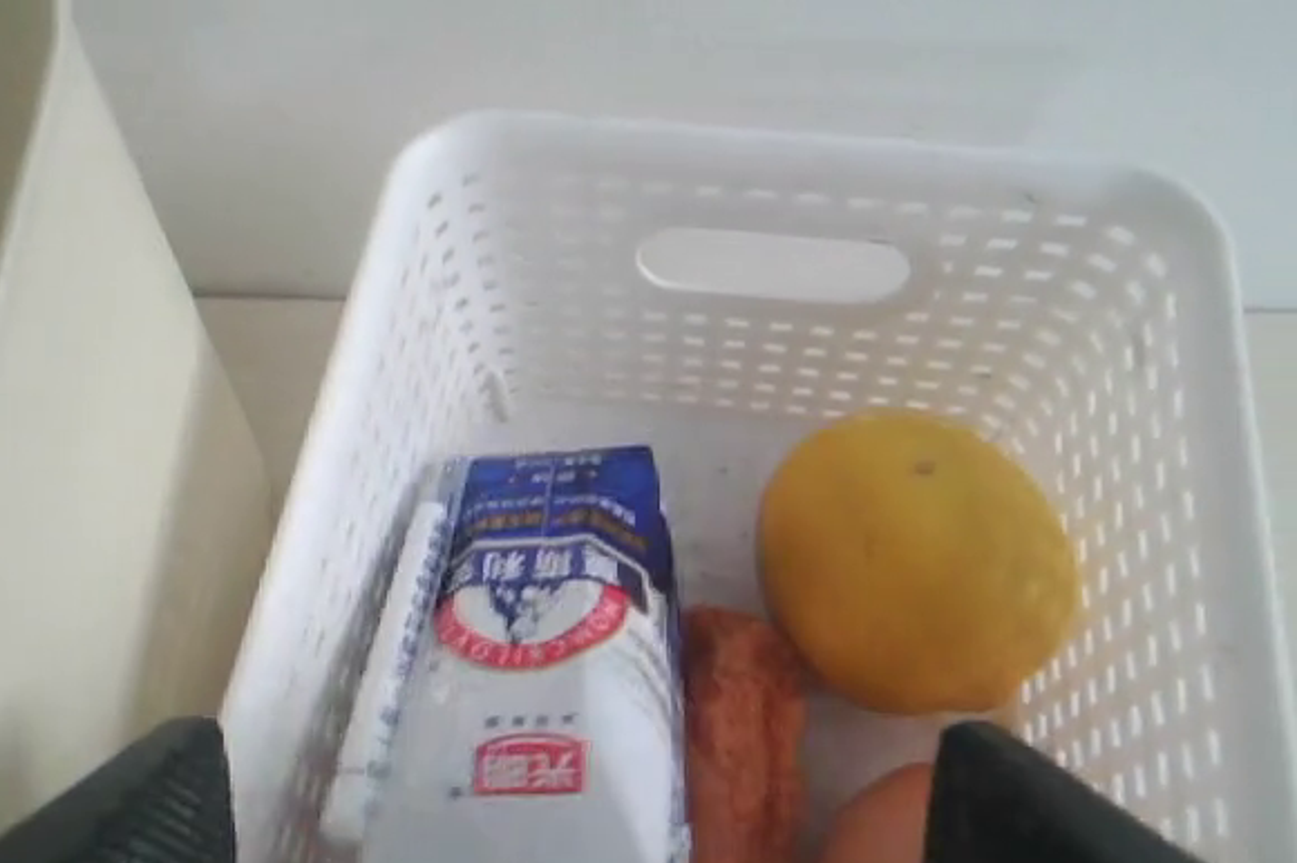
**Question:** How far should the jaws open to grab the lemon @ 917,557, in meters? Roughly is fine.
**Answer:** 0.05

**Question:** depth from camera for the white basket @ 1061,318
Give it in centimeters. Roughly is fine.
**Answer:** 22

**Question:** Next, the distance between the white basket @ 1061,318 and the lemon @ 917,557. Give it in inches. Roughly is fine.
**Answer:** 2

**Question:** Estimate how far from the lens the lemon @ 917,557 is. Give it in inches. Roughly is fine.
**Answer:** 8

